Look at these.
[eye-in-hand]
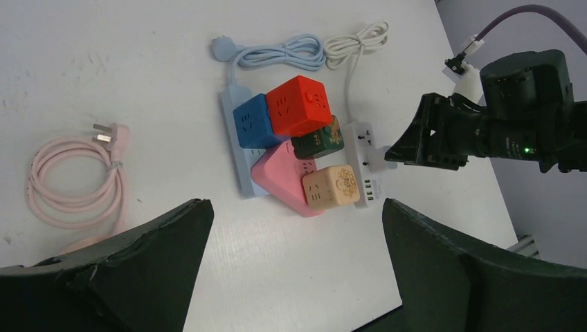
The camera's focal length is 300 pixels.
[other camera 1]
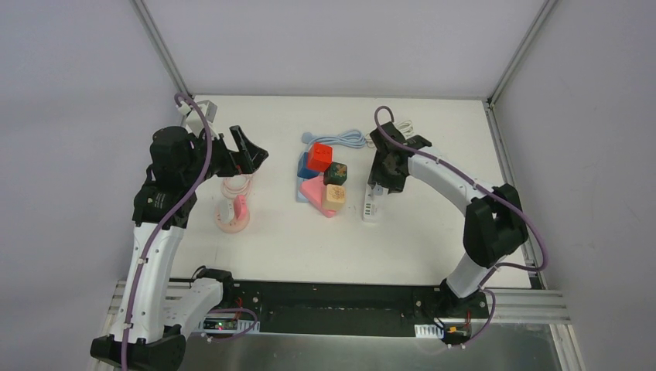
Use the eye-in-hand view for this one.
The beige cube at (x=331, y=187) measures 8 cm across.
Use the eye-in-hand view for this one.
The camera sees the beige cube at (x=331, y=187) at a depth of 41 cm.
